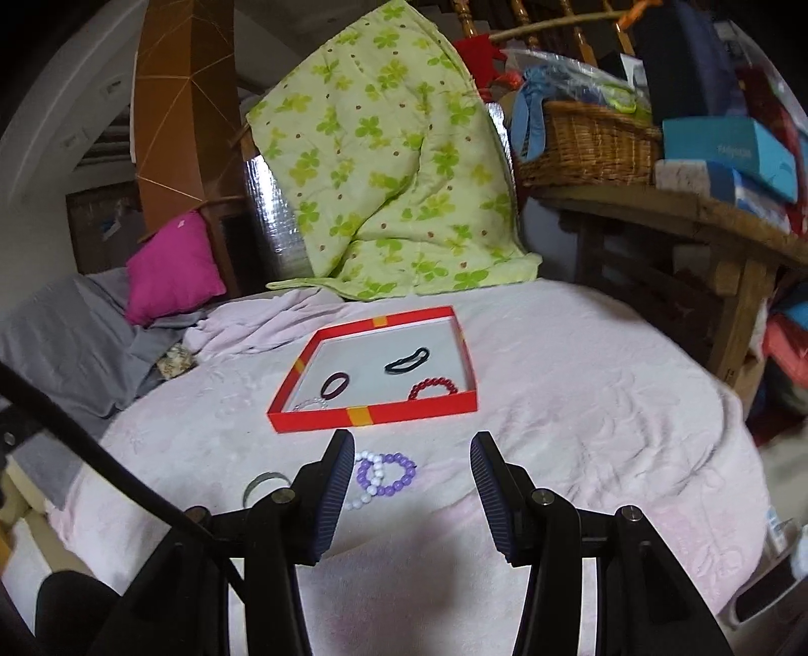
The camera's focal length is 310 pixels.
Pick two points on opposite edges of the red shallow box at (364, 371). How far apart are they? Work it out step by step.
Real span ≈ 28.6 cm
Edges: (282, 382), (469, 358)
Apparent span = √((469 - 282)² + (382 - 358)²) = 189 px
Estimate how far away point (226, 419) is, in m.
0.427
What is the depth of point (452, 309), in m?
0.566
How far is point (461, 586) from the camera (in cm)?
18.4
